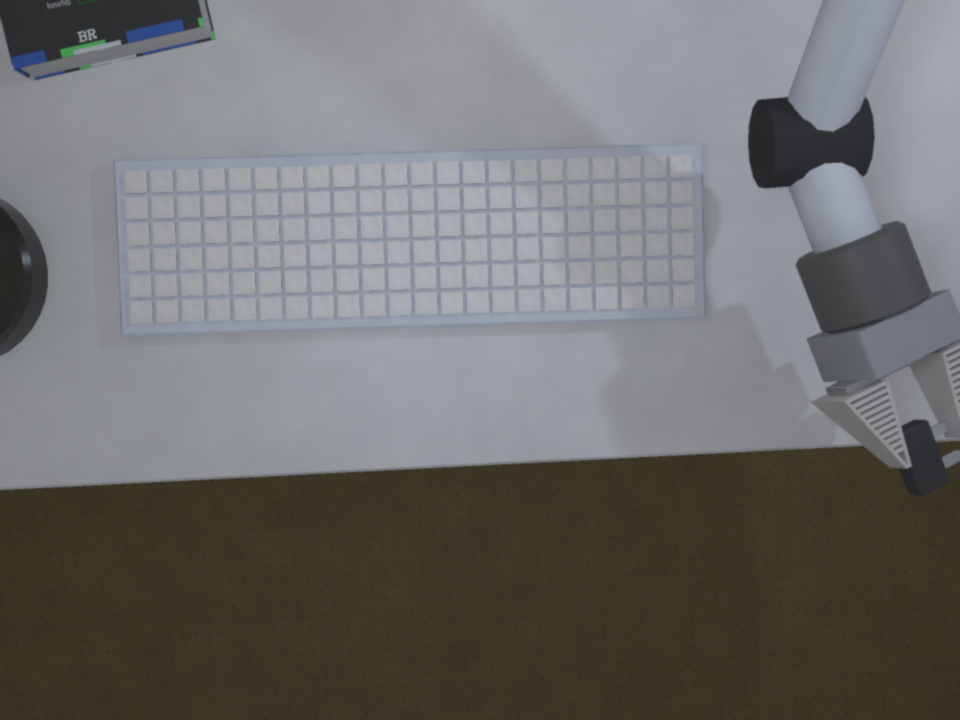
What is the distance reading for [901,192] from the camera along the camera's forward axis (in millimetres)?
736

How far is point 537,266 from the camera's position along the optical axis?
0.718 meters

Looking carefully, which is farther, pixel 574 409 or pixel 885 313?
pixel 574 409

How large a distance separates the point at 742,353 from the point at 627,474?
838 mm

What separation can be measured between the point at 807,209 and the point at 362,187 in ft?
1.023

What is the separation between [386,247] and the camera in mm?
719

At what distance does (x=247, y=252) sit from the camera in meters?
0.715

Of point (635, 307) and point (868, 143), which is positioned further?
point (635, 307)

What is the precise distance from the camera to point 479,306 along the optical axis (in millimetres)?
719

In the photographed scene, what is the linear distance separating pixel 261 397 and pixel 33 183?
0.233 meters

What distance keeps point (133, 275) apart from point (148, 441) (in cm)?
12.5

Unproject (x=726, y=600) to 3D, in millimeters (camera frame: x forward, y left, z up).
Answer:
(1564, -395, -386)

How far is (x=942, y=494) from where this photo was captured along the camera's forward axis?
156.2 cm

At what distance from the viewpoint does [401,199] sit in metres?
0.715

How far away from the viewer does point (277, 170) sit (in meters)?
0.716

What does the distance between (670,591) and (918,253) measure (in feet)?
3.086

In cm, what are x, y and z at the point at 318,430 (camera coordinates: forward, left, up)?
(73.8, 12.2, -5.3)

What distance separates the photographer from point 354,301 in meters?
0.717

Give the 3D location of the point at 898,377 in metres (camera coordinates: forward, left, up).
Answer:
(0.741, -0.318, -0.013)

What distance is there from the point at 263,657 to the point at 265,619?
6.1cm
